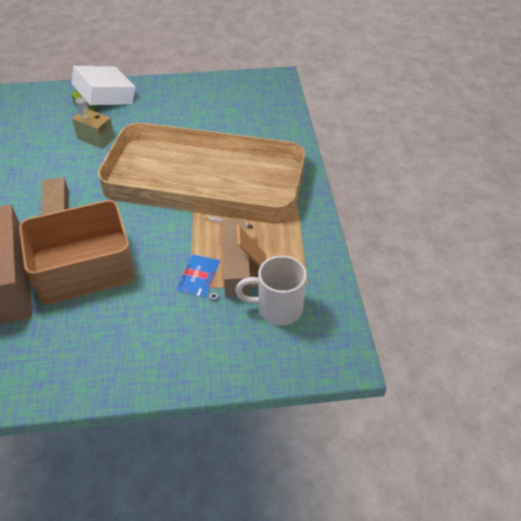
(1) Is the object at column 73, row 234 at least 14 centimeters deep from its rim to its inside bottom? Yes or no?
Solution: no
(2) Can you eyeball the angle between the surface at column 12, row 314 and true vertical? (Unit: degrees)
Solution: 0
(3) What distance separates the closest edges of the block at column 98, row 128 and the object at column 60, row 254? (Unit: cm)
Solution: 25
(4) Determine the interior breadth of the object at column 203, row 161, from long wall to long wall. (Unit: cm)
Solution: 19
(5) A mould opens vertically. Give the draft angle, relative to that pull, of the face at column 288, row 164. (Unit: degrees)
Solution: 89
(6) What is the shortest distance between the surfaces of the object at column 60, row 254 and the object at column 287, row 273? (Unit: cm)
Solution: 19
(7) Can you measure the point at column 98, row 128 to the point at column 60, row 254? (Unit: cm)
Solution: 31
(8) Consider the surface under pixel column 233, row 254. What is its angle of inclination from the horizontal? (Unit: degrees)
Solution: 0
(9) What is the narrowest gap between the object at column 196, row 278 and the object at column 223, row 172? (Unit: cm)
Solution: 10
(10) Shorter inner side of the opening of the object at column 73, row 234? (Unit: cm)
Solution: 12
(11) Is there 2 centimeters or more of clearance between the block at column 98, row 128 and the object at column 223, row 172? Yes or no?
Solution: yes
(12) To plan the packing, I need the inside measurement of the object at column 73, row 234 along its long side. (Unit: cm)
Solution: 16
